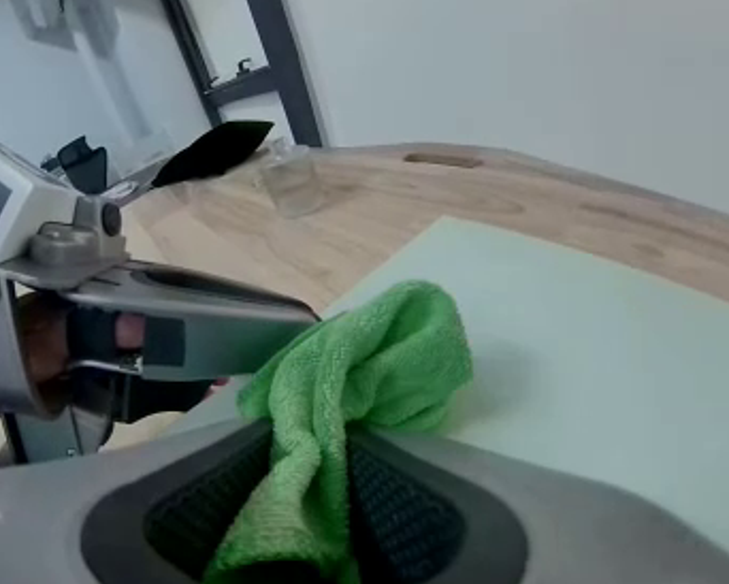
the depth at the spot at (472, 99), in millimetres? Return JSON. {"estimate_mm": 716}
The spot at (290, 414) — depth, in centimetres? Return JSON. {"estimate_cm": 9.8}
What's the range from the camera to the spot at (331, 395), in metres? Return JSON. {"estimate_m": 0.099}
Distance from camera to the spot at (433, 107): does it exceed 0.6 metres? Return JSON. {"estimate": true}
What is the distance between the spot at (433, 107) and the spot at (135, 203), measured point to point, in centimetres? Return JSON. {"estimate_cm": 83.7}
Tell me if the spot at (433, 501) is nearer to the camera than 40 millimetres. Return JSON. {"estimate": false}
